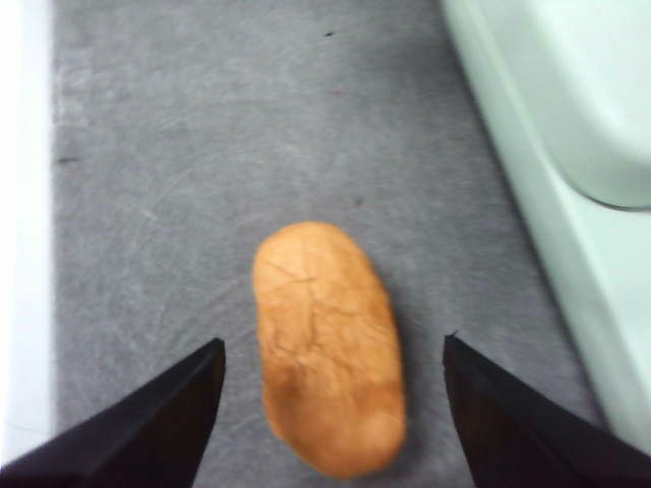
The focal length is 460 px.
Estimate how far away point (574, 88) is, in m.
0.154
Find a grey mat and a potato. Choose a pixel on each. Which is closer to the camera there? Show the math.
Grey mat: at (204, 153), depth: about 22.6 cm
Potato: at (328, 347), depth: about 14.8 cm
Comparison: 14.8 < 22.6
Closer to the camera: potato
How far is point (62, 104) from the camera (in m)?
0.232
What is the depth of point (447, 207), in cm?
22.3
